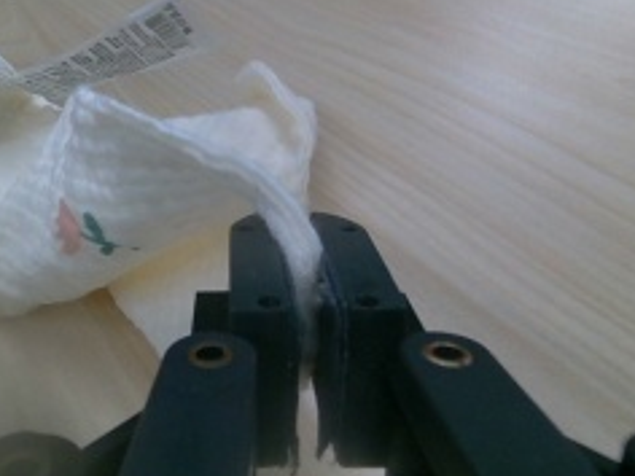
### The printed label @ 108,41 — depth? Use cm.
In this image, the depth of the printed label @ 108,41 is roughly 35.1 centimeters.

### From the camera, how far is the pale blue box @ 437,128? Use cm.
I can't find the pale blue box in this picture.

